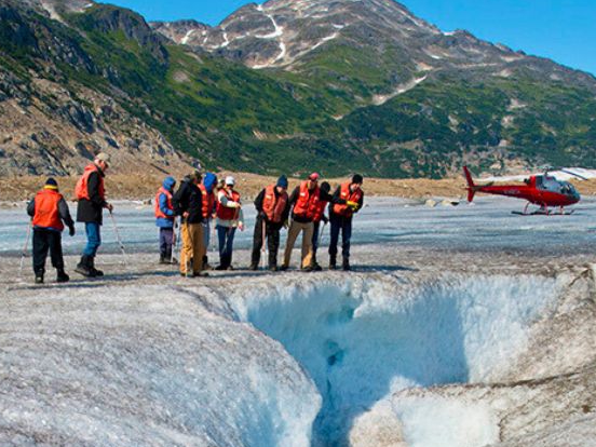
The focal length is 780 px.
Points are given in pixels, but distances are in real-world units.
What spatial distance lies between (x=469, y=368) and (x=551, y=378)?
137 inches

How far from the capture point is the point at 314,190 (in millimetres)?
16576

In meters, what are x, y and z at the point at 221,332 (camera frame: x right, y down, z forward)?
(-1.04, 1.49, 10.60)

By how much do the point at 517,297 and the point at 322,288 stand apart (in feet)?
15.7

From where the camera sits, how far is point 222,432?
833cm

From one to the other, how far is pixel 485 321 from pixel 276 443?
765 cm

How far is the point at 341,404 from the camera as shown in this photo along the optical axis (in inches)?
547

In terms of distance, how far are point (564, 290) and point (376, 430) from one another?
6064 mm

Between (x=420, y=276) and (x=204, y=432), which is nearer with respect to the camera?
(x=204, y=432)

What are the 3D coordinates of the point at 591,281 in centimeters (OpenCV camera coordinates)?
(626, 124, 1704)

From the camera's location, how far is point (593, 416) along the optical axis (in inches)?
368

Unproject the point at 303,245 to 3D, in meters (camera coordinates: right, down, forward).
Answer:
(0.12, 0.48, 16.76)

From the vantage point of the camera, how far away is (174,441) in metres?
7.30

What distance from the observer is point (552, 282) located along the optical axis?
55.6 ft

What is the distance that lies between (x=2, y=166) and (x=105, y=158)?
69.2 metres

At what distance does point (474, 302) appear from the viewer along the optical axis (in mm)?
16159

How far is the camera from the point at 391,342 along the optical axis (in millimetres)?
14891

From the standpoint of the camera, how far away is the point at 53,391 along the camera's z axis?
7435 millimetres

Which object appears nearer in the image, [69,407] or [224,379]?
[69,407]

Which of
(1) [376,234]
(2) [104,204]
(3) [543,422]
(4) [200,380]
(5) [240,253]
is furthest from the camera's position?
(1) [376,234]

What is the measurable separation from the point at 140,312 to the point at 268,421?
101 inches

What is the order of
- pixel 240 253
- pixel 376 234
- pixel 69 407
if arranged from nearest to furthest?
1. pixel 69 407
2. pixel 240 253
3. pixel 376 234

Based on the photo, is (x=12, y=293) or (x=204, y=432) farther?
(x=12, y=293)
